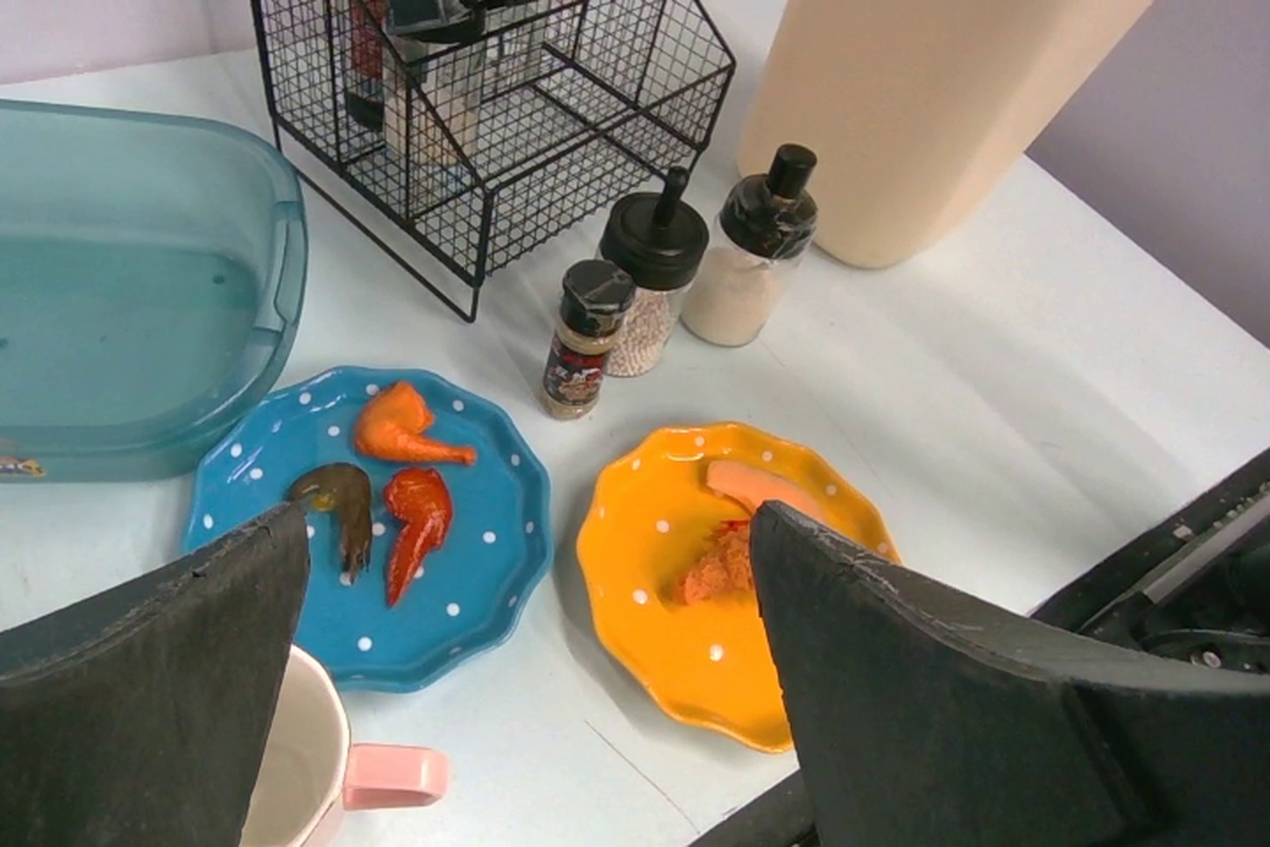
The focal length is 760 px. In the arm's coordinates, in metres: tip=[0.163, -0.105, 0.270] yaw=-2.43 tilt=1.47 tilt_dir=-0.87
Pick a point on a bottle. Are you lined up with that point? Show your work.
Bottle: pixel (766, 219)
Spot straight below the gripper: (461, 771)
Offset right in the image ~ 0.169 m
Offset up in the image ~ 0.303 m
Image right, in the arm's axes = (cos(yaw), sin(yaw)) = (cos(-2.43), sin(-2.43)) = (-0.757, -0.653)
Image up, in the arm's axes = (-sin(yaw), cos(yaw)) = (0.653, -0.757)
Move = offset right * image right + offset up * image up = 0.169 * (-0.757, -0.653) + 0.303 * (0.653, -0.757) = (0.070, -0.340) m
New position = tip + move = (0.163, -0.105) + (0.070, -0.340) = (0.233, -0.445) m
Distance to move = sqrt(0.070**2 + (-0.340)**2) = 0.347 m
Lined up (within 0.02 m)? 0.347 >= 0.02, so no
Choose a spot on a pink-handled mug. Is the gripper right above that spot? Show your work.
Pink-handled mug: pixel (325, 777)
Spot straight below the gripper: (461, 771)
Offset right in the image ~ -0.052 m
Offset up in the image ~ -0.022 m
Image right, in the arm's axes = (cos(yaw), sin(yaw)) = (cos(-2.43), sin(-2.43)) = (-0.757, -0.653)
Image up, in the arm's axes = (-sin(yaw), cos(yaw)) = (0.653, -0.757)
Move = offset right * image right + offset up * image up = -0.052 * (-0.757, -0.653) + (-0.022) * (0.653, -0.757) = (0.025, 0.051) m
New position = tip + move = (0.163, -0.105) + (0.025, 0.051) = (0.188, -0.054) m
Distance to move = sqrt(0.025**2 + 0.051**2) = 0.057 m
Lined up (within 0.02 m)? 0.057 >= 0.02, so no
